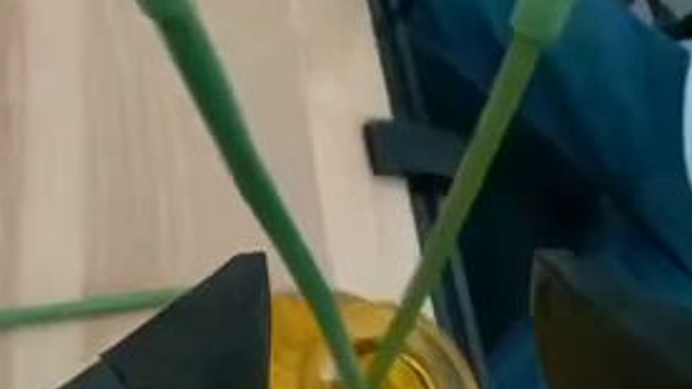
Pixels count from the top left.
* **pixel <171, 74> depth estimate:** 31.7cm
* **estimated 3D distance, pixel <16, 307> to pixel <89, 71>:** 9.5cm
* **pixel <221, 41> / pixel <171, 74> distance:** 3.2cm
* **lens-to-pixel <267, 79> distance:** 34.2cm
